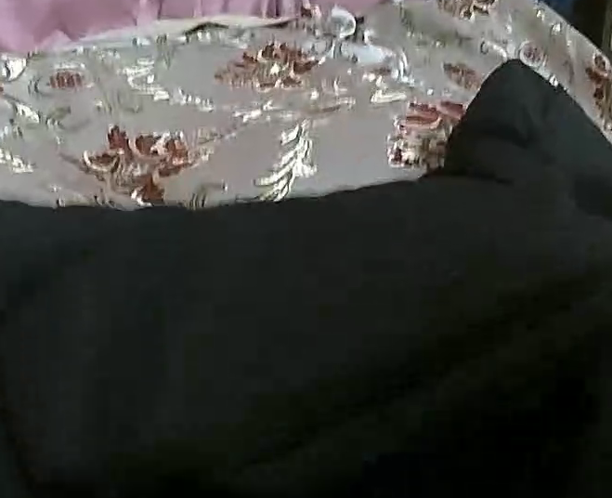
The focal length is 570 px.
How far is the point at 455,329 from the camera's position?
0.151m

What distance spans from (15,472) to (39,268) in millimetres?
58

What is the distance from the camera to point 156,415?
0.387 feet

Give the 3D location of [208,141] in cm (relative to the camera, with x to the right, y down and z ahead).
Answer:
(-8.6, -10.0, 52.2)

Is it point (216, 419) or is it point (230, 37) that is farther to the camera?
point (230, 37)

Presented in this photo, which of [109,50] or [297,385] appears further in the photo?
[109,50]

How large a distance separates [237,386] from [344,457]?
3.2cm

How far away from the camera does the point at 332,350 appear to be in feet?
0.450

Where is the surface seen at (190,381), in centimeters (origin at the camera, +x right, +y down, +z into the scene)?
(-2.6, 3.0, 12.5)

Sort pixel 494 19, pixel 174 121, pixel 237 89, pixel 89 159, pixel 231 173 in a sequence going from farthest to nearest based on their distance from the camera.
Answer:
pixel 494 19, pixel 237 89, pixel 174 121, pixel 89 159, pixel 231 173

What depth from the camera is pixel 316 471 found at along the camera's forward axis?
12.7 centimetres

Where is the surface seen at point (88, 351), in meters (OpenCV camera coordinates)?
(-0.051, 0.024, 0.127)

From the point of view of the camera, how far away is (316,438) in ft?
0.427

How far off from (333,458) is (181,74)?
2.122ft

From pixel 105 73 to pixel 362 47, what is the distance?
1.395 feet

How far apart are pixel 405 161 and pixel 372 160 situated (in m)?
0.023

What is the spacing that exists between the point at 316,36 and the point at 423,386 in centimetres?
85.8

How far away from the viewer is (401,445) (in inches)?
5.43

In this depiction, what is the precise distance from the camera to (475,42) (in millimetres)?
1028

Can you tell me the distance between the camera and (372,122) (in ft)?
1.471

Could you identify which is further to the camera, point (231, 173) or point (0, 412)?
point (231, 173)

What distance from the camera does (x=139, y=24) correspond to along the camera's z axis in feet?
3.064

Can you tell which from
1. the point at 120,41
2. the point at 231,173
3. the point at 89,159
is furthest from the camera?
the point at 120,41
